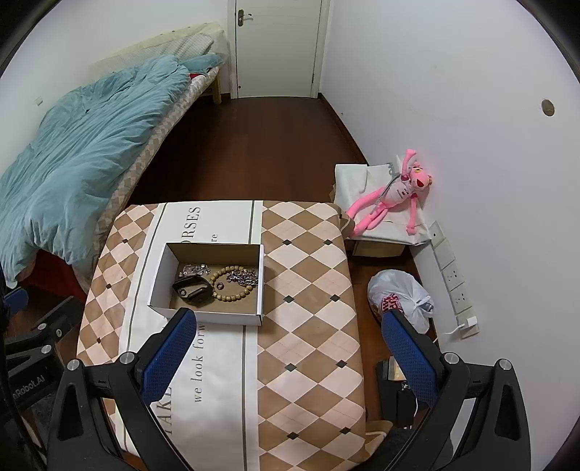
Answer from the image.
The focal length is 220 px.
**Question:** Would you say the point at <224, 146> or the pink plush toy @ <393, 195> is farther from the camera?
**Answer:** the point at <224, 146>

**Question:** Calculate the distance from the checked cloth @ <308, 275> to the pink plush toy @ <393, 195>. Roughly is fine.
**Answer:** 60 centimetres

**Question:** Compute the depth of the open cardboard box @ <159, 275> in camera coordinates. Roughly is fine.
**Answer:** 33 centimetres

